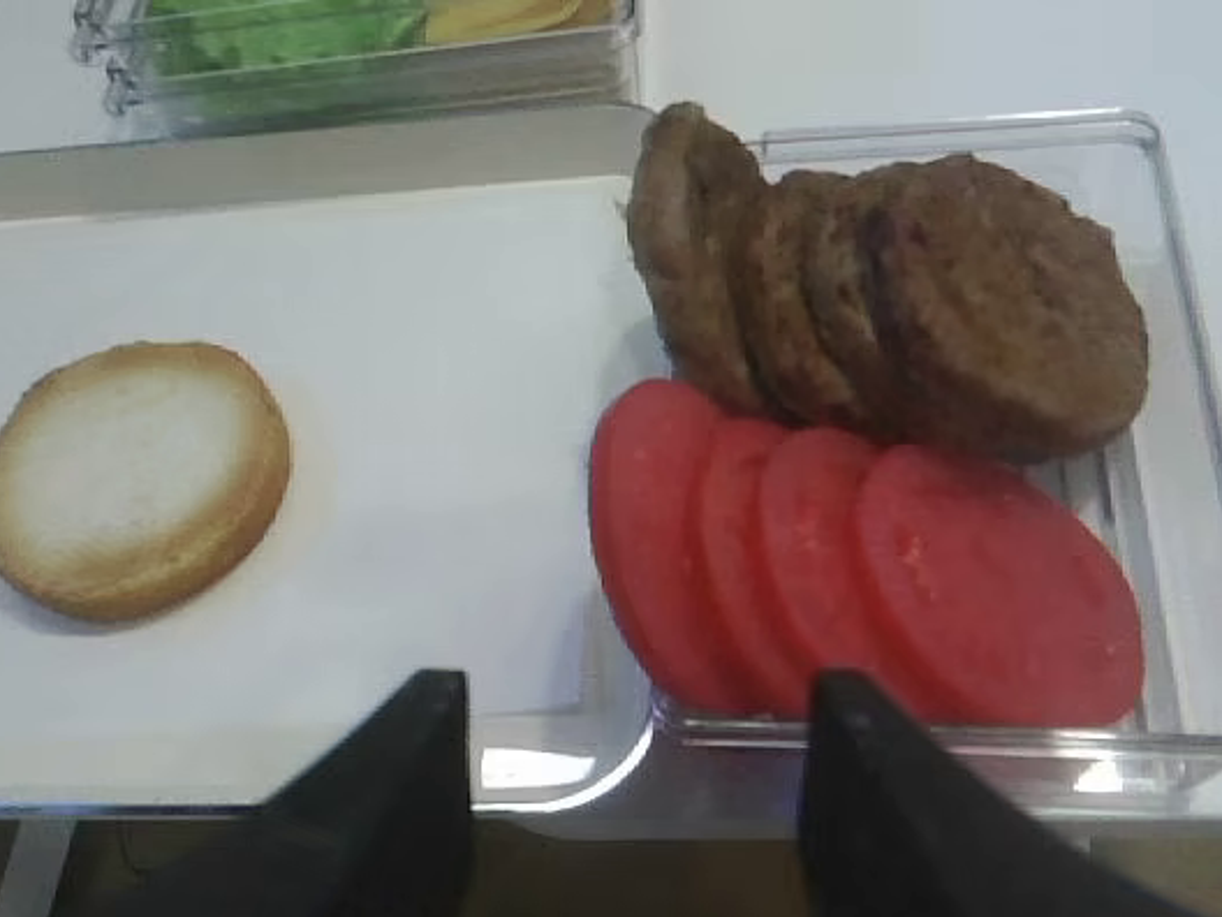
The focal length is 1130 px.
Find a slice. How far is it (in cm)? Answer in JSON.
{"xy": [1012, 607], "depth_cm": 27.6}
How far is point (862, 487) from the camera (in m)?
0.28
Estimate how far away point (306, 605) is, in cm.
33.4
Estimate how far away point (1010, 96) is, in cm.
40.8
